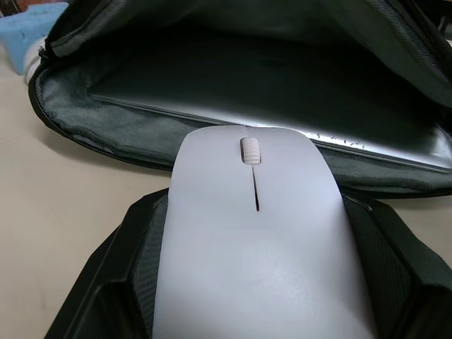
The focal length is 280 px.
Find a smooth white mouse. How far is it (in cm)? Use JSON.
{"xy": [272, 272], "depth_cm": 6.9}
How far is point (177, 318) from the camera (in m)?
0.063
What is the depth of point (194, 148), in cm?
10.0
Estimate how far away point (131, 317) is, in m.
0.059
